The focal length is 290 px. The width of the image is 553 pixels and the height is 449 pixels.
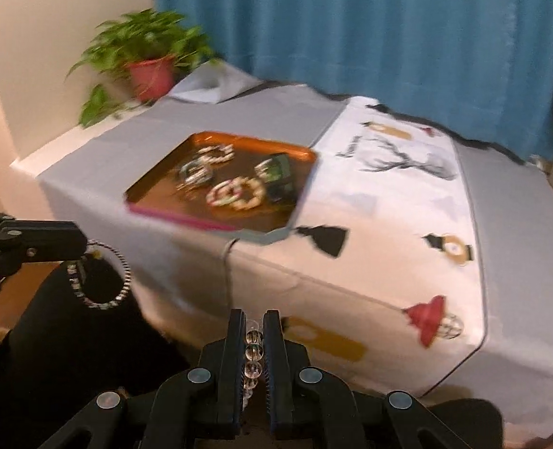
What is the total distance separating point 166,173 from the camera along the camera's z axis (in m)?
0.472

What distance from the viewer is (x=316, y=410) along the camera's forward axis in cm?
6.8

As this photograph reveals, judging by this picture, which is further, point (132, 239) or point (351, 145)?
point (351, 145)

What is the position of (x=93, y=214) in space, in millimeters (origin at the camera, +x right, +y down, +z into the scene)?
(-305, -19, 426)

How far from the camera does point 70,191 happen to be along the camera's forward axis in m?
0.440

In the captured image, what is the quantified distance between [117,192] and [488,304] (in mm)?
559

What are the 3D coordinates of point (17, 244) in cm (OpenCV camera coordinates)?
(-12.1, 0.7, 9.8)

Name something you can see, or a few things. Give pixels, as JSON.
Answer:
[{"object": "clear bead bracelet", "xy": [252, 356]}]

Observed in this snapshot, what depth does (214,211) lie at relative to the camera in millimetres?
394

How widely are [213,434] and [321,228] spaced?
32.4 cm

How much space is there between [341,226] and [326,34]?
623 millimetres

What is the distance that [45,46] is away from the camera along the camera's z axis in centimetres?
48.6

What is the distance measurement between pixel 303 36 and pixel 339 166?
0.525m

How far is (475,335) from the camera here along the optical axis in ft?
0.845

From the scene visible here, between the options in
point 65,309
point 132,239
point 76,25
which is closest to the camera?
point 65,309

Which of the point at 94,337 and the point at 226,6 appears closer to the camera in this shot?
the point at 94,337

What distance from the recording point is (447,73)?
0.591 metres

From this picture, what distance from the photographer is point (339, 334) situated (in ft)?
1.092
